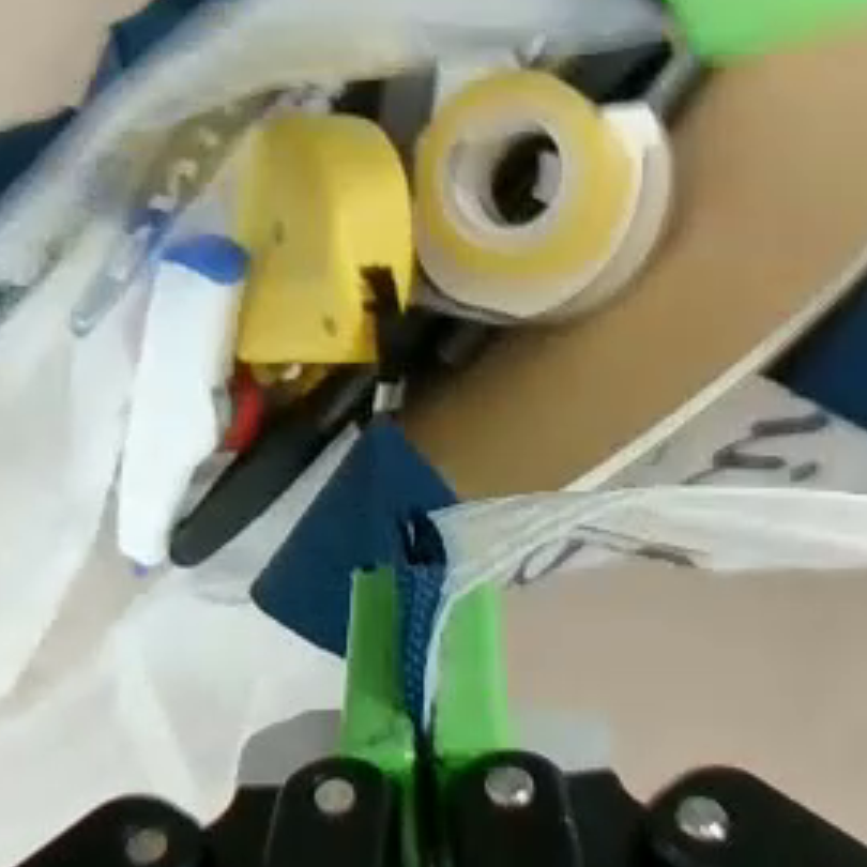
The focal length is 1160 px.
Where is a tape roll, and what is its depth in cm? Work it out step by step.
Location: (541, 184)
Edges: (415, 195), (669, 195)
Span in pixels = 669 − 415 = 254 px
True span ≈ 6.2 cm
Depth = focal length × true span ÷ span in pixels = 1160 × 6.2 ÷ 254 = 28.3 cm
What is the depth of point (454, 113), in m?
0.277
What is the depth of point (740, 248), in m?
0.259
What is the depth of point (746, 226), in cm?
26.0
